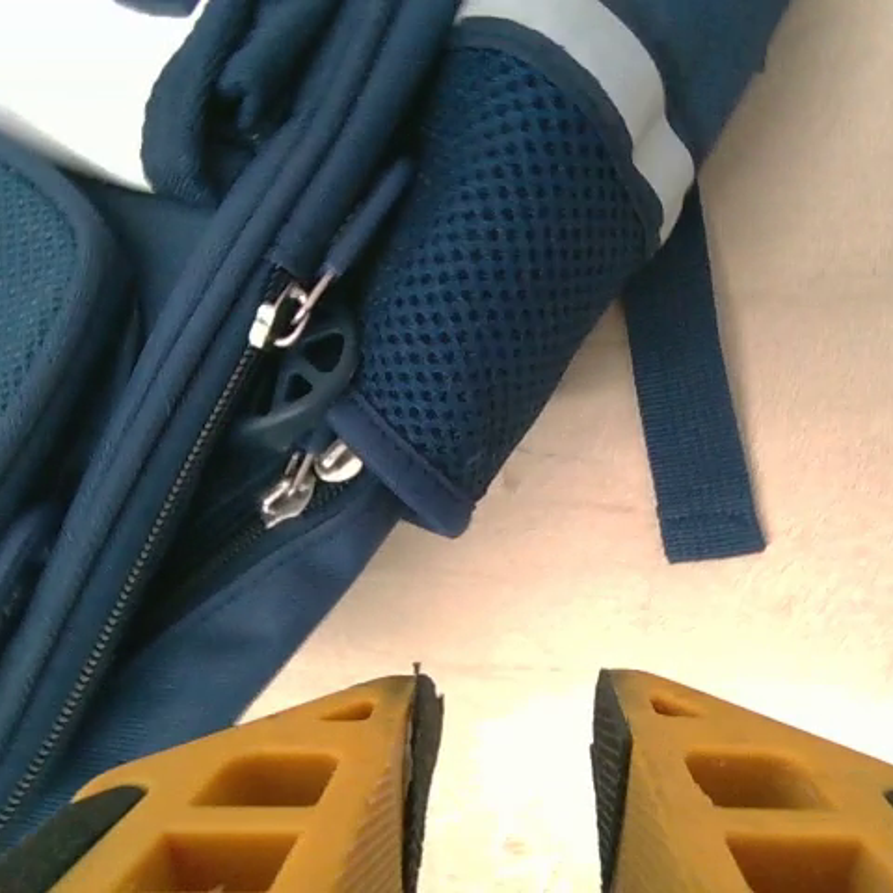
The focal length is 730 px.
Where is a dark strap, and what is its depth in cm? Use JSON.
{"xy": [693, 438], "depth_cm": 18.3}
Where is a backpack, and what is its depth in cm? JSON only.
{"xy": [134, 469], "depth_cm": 11.2}
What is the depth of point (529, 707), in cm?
21.2
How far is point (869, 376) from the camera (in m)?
0.16
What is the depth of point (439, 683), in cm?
22.8
